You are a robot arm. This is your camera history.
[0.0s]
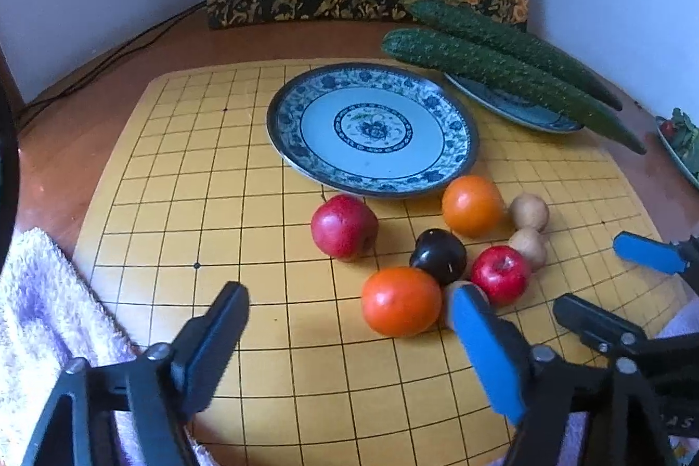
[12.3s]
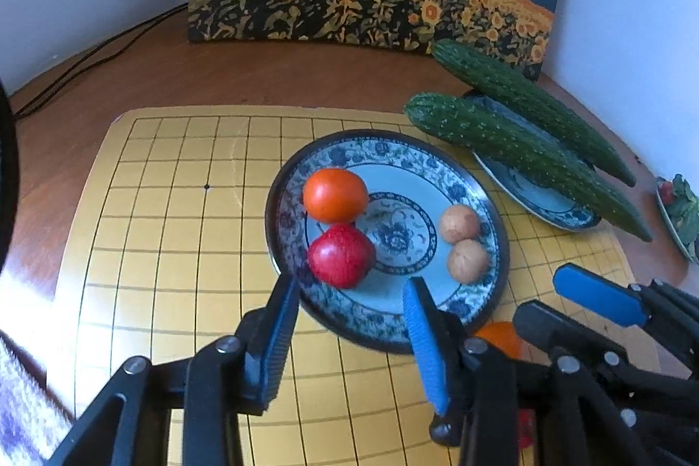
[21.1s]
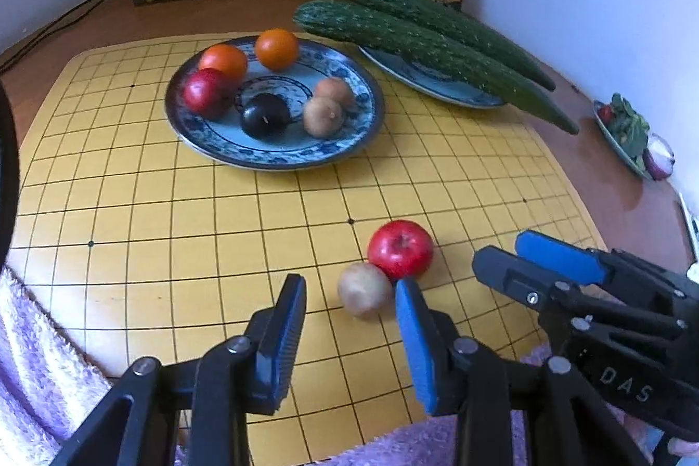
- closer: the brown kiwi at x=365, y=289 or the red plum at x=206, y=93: brown kiwi
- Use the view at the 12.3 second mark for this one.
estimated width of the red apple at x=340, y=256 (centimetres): 3
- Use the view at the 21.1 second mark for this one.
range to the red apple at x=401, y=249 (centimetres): 14
